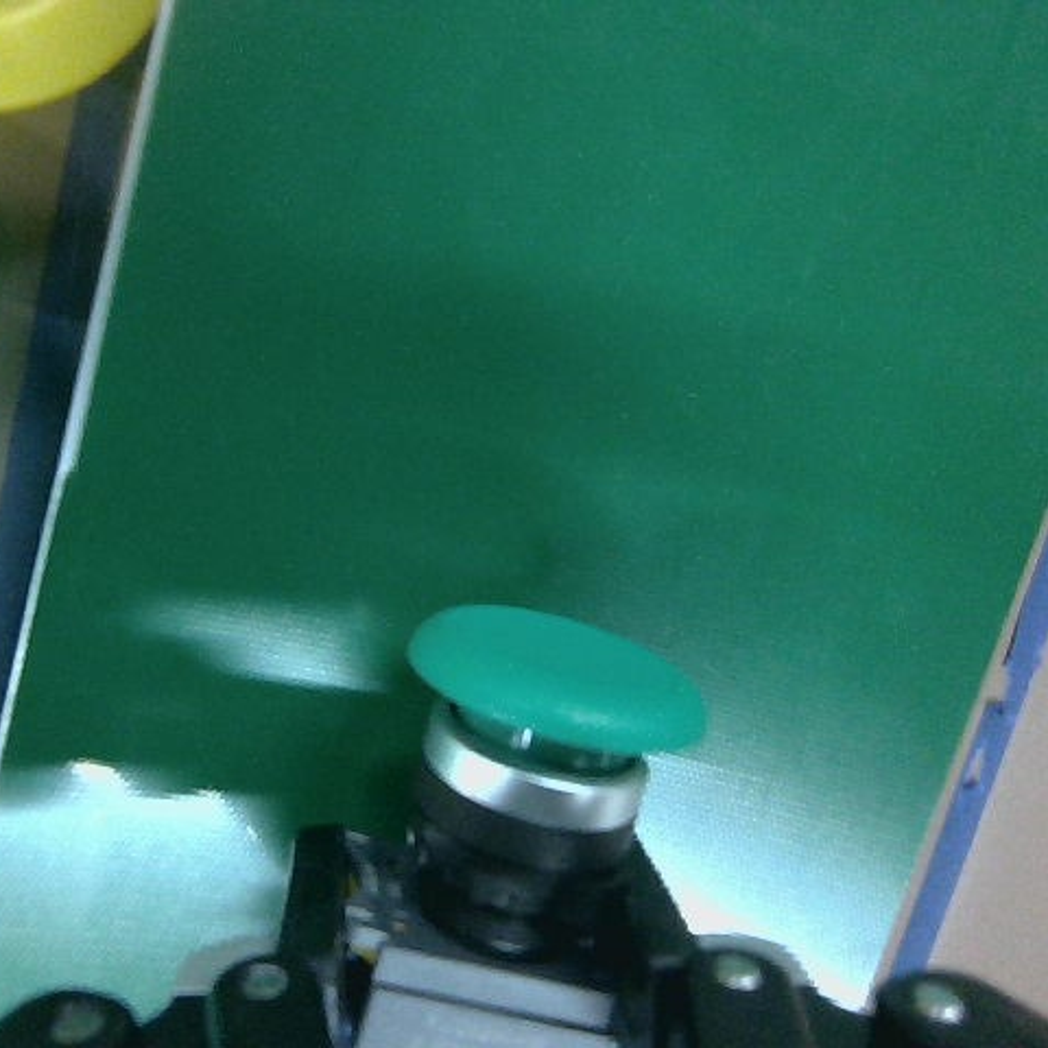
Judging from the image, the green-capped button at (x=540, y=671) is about 0.039 m long.
